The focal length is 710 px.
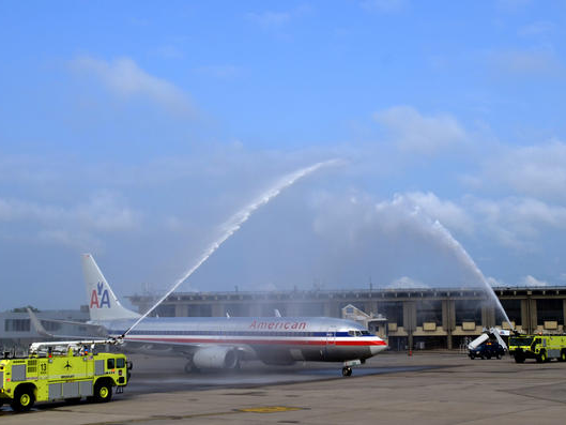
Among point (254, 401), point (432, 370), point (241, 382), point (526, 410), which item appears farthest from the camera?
point (432, 370)

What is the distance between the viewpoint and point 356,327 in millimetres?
51830

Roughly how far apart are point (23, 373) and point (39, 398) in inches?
59.1

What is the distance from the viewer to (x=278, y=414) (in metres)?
27.6

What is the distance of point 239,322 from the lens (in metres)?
57.6

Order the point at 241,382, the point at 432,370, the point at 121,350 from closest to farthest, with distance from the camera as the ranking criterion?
the point at 241,382
the point at 432,370
the point at 121,350

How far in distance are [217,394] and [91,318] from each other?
36123 mm

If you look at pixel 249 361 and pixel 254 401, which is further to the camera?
pixel 249 361

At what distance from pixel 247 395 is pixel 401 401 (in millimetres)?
8582

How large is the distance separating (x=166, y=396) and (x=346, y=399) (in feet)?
32.0

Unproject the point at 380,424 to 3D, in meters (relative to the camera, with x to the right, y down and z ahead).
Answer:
(3.31, 7.21, 24.36)

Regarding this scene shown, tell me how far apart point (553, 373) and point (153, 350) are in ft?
99.4

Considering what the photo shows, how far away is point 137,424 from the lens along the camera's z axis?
2540cm

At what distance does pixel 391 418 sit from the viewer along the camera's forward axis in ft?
85.2

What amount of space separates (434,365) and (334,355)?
1540cm

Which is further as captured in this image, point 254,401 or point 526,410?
point 254,401

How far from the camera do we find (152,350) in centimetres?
5788

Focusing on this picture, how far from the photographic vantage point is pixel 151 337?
61.4 metres

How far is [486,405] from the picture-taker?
29.6 metres

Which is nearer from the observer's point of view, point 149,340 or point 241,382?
point 241,382

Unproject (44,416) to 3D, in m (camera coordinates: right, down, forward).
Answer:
(-9.56, 8.19, 28.51)

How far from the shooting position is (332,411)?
2825cm

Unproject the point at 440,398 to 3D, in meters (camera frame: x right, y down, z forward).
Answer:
(7.09, 8.40, 32.32)
